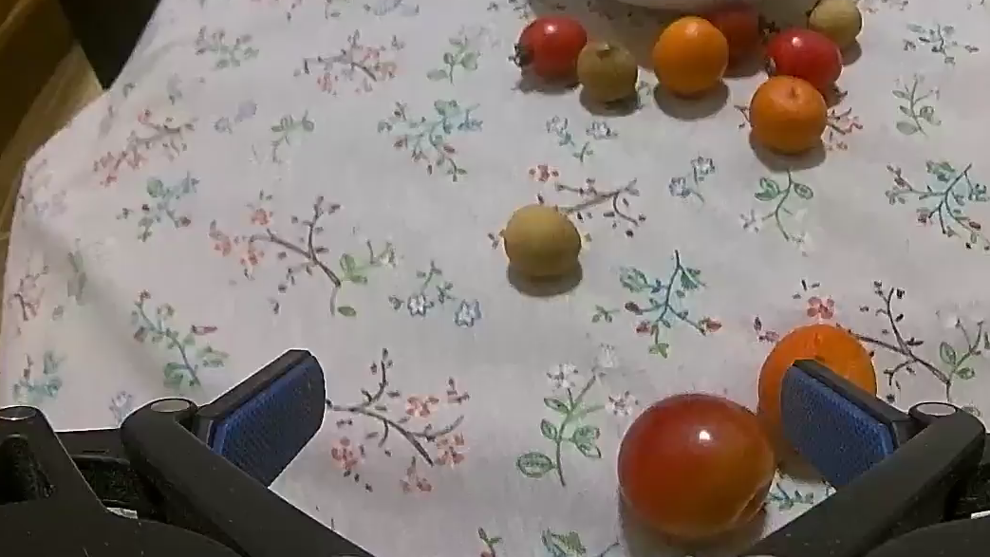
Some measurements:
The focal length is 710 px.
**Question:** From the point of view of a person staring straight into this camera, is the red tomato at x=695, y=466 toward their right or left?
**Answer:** Left

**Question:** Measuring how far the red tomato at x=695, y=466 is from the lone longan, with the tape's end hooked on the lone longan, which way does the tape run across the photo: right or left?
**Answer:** Right

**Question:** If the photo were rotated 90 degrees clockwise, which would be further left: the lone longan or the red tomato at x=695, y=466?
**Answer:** The red tomato

